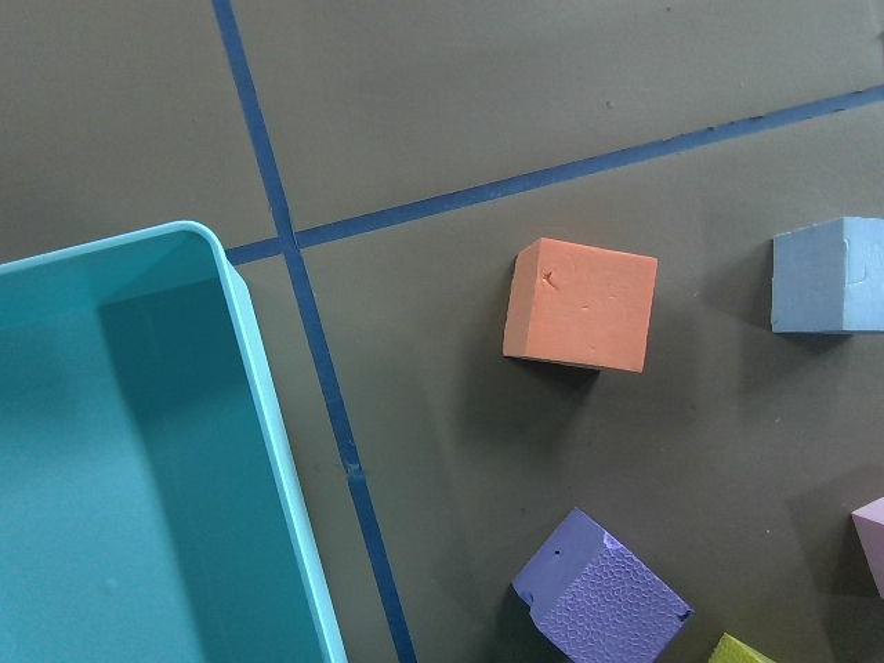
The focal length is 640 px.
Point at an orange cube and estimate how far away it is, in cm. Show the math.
Position in the image: (582, 297)
Endpoints: (571, 365), (588, 246)
Apparent span = √((588 - 571)² + (365 - 246)²) = 120 px
Physical span ≈ 6.1 cm
Distance = focal length × physical span / apparent span = 640 × 6.1 / 120 = 32.5 cm
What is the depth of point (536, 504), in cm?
38.2
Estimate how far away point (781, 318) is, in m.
0.394
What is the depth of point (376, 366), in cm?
37.0
